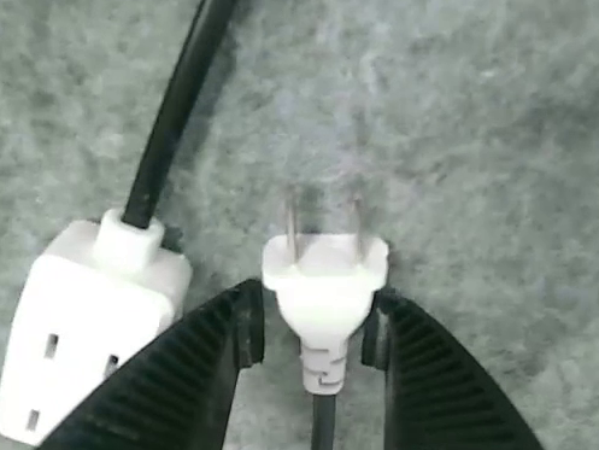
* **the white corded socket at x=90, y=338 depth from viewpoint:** 10.5 centimeters
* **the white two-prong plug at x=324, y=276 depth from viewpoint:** 10.3 centimeters
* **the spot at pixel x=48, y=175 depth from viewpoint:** 10.6 centimeters
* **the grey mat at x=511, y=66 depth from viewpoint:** 8.9 centimeters
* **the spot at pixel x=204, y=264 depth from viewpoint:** 11.4 centimeters
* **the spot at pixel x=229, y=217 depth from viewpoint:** 10.8 centimeters
